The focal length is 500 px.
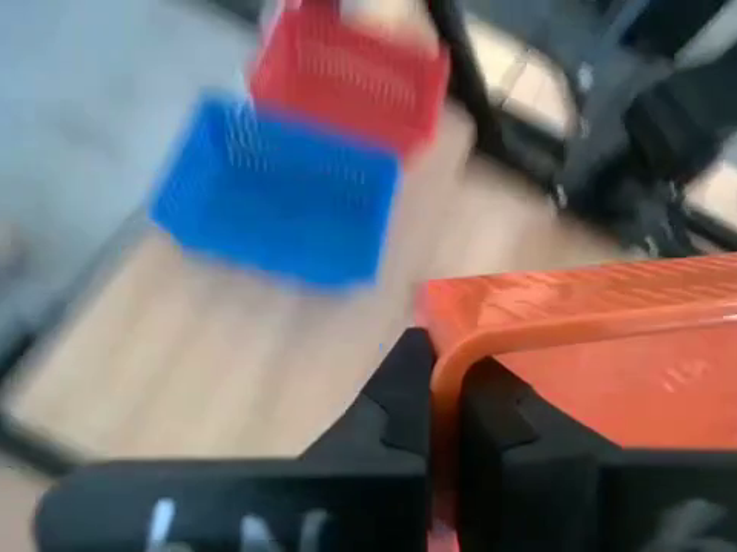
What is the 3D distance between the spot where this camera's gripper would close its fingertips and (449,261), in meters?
0.36

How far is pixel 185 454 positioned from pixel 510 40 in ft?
1.89

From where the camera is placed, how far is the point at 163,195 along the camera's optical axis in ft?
1.09

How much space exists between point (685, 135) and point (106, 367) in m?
0.46

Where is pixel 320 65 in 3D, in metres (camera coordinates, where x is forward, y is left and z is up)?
(0.429, 0.042, 0.185)

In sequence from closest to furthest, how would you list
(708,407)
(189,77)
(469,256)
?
(708,407) → (469,256) → (189,77)

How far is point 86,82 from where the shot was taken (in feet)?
4.57

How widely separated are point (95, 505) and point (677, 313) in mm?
91

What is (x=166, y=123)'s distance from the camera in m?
1.38

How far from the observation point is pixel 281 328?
0.35 metres

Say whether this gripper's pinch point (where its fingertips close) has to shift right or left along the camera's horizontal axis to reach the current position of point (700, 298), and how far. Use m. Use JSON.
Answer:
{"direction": "right", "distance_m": 0.051}

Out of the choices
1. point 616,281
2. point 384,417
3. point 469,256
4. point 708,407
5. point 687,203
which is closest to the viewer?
point 384,417

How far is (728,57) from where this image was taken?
0.37m

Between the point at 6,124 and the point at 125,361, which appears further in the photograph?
the point at 6,124

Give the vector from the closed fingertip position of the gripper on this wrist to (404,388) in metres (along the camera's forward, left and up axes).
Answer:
(-0.034, 0.007, 0.001)

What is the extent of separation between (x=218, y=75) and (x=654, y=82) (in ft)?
4.45

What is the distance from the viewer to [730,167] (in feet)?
1.96

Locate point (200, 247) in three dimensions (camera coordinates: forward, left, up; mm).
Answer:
(348, 118, 20)

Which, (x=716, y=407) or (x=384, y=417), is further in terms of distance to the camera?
(x=716, y=407)

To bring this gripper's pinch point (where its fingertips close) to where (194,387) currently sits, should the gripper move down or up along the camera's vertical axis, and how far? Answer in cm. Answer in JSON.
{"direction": "down", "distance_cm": 5.5}

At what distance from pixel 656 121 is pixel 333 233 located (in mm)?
283

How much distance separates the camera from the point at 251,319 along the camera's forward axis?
352mm

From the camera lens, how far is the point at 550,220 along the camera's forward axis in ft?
1.66

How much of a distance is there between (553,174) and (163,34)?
1.46m

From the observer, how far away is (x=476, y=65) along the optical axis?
45.1cm

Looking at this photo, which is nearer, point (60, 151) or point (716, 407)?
point (716, 407)

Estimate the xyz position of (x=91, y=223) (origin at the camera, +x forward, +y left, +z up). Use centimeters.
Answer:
(120.2, 67.5, 12.9)
